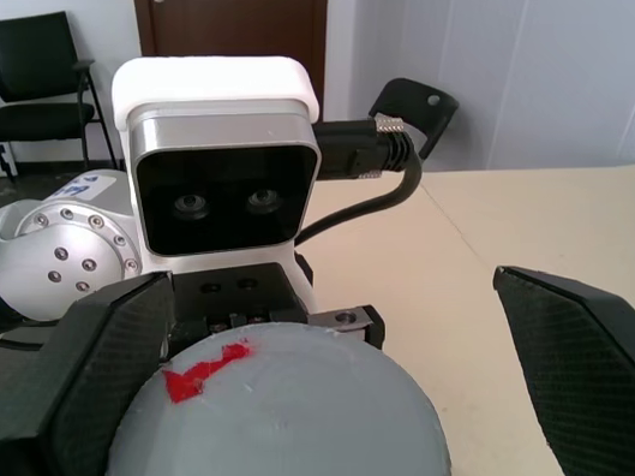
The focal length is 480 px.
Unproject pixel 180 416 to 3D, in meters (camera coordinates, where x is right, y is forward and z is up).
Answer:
(-0.020, 0.066, -0.026)

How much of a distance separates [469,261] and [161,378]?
1.595 feet

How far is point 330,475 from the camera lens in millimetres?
64

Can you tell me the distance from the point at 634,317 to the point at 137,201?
10.3 centimetres

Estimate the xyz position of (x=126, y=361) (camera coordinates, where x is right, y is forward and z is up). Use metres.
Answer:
(-0.030, 0.072, -0.019)

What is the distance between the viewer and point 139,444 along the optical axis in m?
0.064

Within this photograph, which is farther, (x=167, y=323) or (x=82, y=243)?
(x=82, y=243)

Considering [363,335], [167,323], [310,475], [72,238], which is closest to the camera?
[310,475]

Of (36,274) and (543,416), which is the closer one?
(543,416)

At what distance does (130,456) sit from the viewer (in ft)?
0.207

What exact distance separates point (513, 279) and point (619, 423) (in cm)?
3.7

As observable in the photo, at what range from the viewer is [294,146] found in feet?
0.362

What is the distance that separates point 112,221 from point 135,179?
0.328ft

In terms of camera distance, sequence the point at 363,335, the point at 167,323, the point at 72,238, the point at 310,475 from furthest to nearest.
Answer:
the point at 72,238 → the point at 363,335 → the point at 167,323 → the point at 310,475

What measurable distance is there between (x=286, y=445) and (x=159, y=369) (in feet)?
0.081

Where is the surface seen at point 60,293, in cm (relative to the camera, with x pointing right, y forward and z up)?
(-11.4, 20.4, -2.5)

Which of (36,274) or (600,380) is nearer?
(600,380)

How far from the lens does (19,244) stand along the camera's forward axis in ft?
0.643

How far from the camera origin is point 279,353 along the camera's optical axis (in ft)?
0.265

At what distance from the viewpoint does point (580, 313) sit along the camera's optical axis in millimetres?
74

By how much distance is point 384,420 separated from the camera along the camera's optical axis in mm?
71

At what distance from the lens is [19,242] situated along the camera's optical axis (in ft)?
0.642
